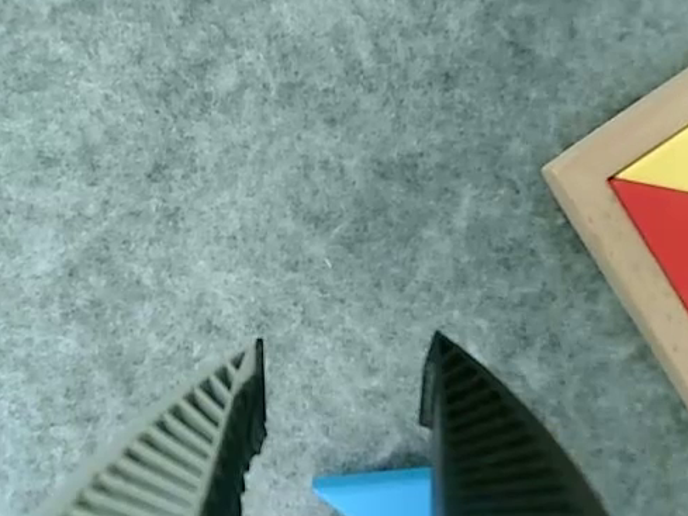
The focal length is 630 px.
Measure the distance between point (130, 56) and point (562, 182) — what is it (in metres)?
0.109

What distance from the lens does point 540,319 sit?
16.6 centimetres

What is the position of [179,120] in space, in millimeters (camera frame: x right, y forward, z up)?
(-40, 157, 34)

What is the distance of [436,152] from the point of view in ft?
0.527

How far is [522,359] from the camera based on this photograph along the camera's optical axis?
0.167 meters

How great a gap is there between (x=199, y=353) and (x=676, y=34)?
144mm

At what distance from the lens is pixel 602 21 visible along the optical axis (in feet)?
0.523

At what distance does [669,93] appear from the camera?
0.153 m

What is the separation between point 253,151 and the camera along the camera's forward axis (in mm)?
159

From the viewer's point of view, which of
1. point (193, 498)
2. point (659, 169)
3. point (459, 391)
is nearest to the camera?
point (193, 498)

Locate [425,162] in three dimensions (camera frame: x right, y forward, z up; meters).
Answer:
(0.020, 0.161, 0.024)

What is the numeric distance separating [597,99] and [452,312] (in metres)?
0.064

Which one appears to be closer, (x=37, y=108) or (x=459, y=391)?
(x=459, y=391)

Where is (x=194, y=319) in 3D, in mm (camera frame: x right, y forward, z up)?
(-38, 163, -16)

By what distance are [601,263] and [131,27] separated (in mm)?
130

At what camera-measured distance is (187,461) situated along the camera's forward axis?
0.092m

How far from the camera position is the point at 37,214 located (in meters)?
0.158

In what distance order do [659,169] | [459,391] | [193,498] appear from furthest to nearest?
[659,169]
[459,391]
[193,498]

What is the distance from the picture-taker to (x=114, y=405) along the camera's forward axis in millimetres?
165

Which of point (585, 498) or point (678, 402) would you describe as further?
point (678, 402)

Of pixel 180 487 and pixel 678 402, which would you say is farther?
pixel 678 402

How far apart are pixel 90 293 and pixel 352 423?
0.248 feet

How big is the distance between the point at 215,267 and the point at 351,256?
35 mm
